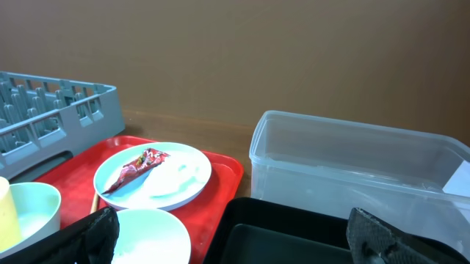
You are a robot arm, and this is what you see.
Q1. If you stood in front of the camera looking at it, would the red wrapper be on your right?
A1. Yes

Q2. Is nudging the red wrapper to the left in the camera frame the way to close the gap between it and the gripper?
A2. No

